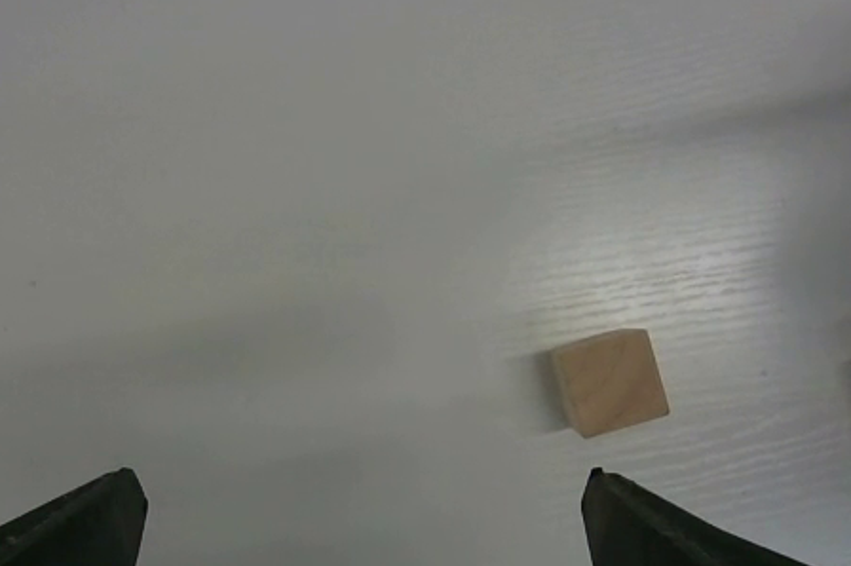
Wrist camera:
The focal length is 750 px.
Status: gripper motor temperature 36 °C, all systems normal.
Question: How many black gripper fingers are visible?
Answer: Two

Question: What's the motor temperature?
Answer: The gripper motor temperature is 36 °C.

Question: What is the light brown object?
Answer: A wooden cube

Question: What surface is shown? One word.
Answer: Table

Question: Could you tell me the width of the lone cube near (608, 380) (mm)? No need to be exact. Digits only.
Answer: 32

